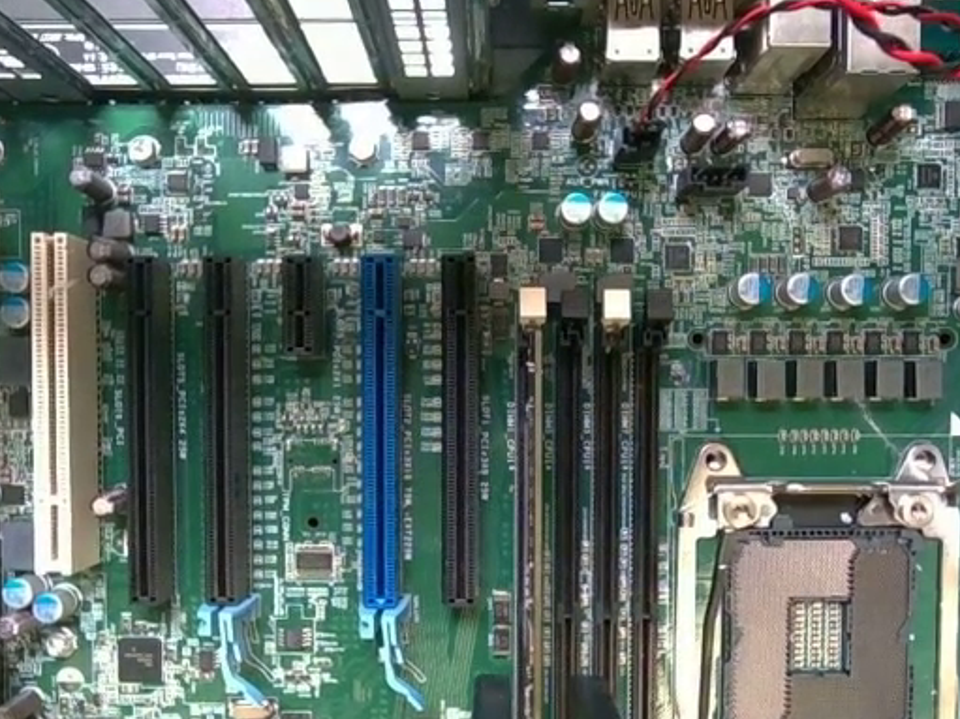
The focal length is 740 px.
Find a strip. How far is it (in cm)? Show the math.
Location: (461, 331)
Opposite edges: (461, 256), (461, 607)
Span in pixels = 607 - 256 = 351 px
Physical span: about 9.0 cm
Depth = focal length * physical span / span in pixels = 740 * 9.0 / 351 = 19.0 cm
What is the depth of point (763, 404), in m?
0.197
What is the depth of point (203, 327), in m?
0.195
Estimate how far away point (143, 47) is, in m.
0.172
